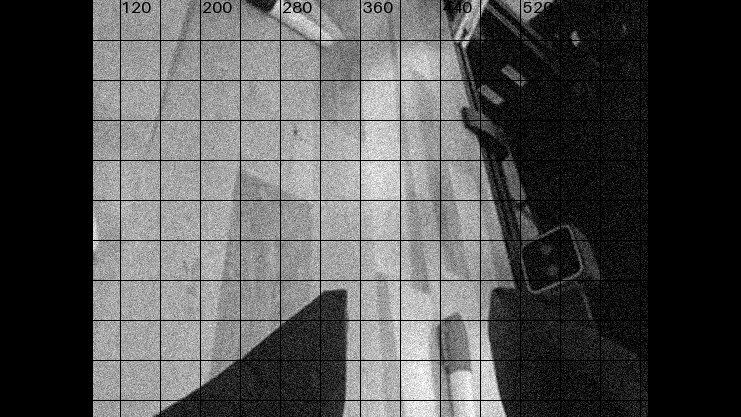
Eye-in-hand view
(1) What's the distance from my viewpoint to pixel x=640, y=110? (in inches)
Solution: 92.6 inches.
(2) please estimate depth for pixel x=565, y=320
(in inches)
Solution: 3.5 inches.
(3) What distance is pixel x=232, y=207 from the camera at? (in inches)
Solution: 10.3 inches.
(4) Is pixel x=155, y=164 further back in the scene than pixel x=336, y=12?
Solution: No.
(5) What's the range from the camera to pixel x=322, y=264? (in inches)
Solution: 11.2 inches.
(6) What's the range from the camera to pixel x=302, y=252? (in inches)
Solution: 11.0 inches.
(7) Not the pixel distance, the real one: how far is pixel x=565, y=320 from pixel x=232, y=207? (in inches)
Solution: 7.8 inches.
